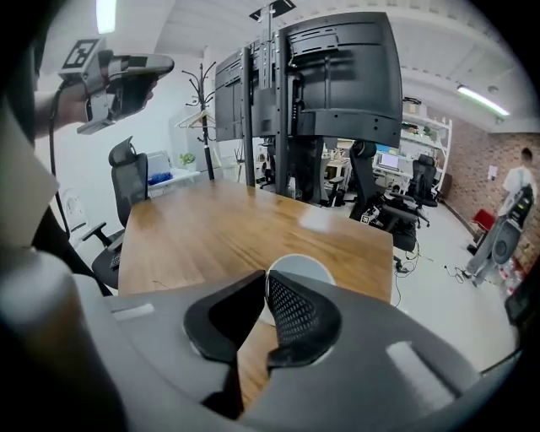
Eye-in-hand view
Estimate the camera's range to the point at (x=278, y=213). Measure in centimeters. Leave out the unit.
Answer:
40.1
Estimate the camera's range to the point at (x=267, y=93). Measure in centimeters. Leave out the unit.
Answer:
48.1
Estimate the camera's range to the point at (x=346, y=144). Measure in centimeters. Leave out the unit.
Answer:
216.8
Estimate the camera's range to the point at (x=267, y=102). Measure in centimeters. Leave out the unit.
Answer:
50.2
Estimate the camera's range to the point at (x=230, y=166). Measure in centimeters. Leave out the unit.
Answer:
208.7
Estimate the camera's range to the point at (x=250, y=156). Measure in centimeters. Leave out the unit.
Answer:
60.0
